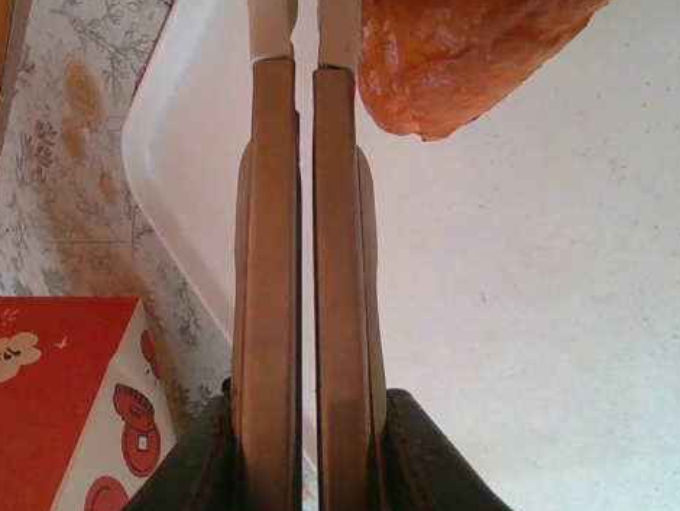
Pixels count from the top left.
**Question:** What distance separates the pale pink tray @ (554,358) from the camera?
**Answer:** about 180 mm

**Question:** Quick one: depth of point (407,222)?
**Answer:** about 194 mm

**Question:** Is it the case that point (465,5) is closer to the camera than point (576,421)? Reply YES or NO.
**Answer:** YES

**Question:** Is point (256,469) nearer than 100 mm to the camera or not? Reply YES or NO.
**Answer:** YES

